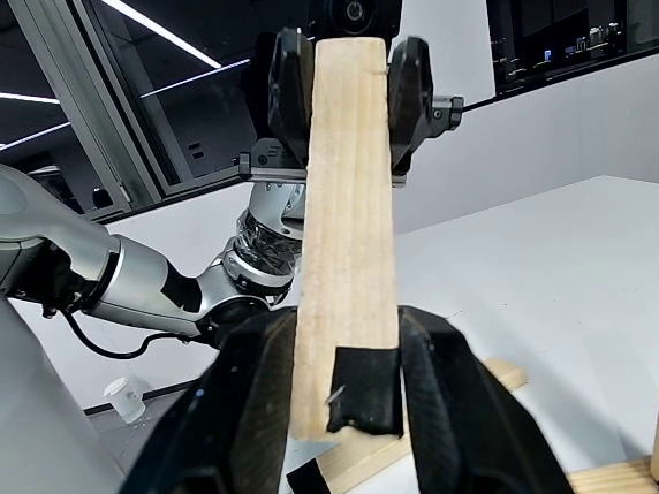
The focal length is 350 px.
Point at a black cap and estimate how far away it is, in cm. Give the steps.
Location: (369, 389)
Opposite edges: (365, 348), (365, 432)
Span in the image = 432 − 348 = 84 px
Real span ≈ 2.2 cm
Distance = focal length × real span ÷ span in the image = 350 × 2.2 ÷ 84 = 9.2 cm
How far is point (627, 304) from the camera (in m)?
0.40
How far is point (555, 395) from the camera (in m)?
0.32
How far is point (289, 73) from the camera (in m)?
0.13
